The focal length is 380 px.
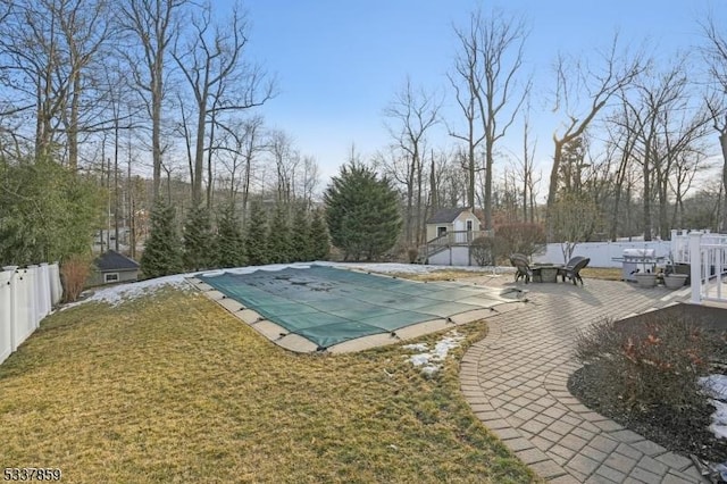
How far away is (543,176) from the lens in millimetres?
29797

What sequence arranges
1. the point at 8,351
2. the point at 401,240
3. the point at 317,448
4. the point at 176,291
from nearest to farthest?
the point at 317,448 → the point at 8,351 → the point at 176,291 → the point at 401,240

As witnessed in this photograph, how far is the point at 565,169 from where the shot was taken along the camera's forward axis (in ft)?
78.4

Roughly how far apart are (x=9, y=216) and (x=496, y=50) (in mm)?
22377

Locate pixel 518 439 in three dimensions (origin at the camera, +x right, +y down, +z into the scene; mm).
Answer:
(1059, 1346, 2596)

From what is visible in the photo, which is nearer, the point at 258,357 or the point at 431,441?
the point at 431,441

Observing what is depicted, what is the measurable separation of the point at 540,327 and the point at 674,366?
114 inches

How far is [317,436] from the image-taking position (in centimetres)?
271

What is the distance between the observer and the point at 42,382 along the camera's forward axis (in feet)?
13.4

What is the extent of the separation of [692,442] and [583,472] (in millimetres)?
940

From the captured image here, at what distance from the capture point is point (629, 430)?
2713mm

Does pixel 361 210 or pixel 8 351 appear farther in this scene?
pixel 361 210

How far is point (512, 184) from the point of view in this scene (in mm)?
33625

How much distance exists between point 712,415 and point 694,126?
84.1ft

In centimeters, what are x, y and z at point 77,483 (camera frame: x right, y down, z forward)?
(-171, 144, 227)

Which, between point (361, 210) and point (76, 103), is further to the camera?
point (361, 210)

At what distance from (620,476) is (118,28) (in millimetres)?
18302

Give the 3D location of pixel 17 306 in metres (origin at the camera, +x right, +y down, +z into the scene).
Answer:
(-5.01, 0.93, 5.51)

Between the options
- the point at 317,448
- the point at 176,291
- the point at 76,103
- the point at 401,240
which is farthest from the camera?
the point at 401,240

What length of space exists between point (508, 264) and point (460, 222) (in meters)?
9.53

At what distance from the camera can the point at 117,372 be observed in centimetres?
429

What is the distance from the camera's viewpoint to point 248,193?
28328 mm

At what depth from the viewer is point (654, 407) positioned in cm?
284
